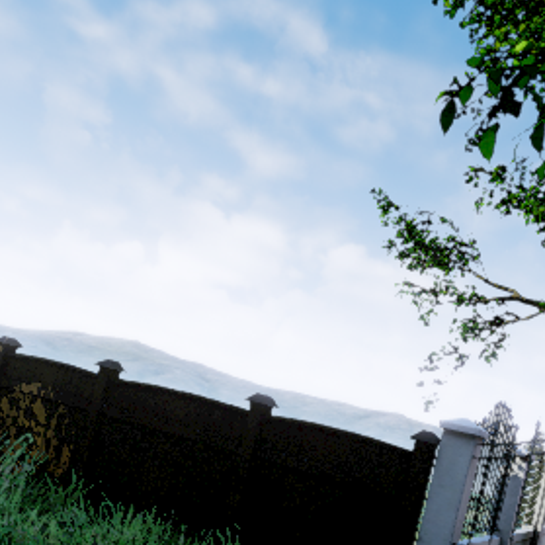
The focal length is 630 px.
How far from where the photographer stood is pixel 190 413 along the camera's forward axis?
802 centimetres

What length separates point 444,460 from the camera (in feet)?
19.8

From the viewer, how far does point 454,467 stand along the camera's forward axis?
19.6 ft

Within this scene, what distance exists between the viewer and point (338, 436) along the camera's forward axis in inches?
269

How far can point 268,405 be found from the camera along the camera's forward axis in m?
7.35

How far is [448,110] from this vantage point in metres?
1.68

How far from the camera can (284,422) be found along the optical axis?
7.25 meters

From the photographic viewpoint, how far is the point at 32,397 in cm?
963

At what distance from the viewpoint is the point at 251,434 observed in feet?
24.1
